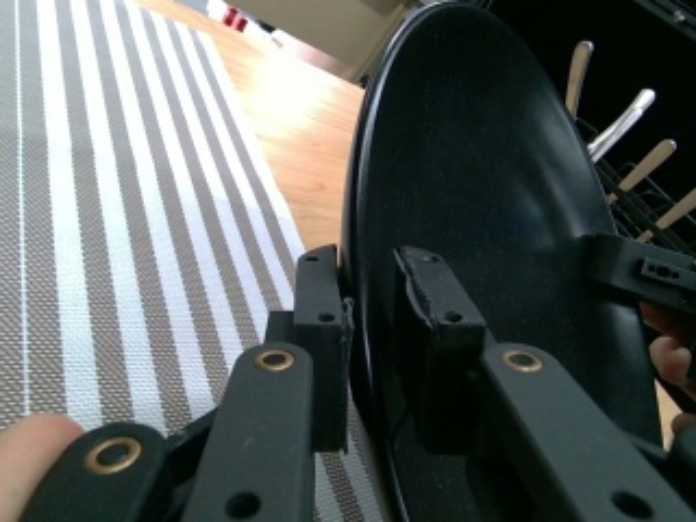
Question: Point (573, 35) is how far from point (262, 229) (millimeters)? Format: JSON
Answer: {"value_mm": 1433}

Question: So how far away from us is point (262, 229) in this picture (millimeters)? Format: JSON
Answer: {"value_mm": 299}

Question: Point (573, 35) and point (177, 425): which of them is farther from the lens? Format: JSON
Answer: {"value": "point (573, 35)"}

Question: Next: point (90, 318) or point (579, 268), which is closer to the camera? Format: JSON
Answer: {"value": "point (90, 318)"}

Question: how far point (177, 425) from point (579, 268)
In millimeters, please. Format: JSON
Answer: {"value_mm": 194}

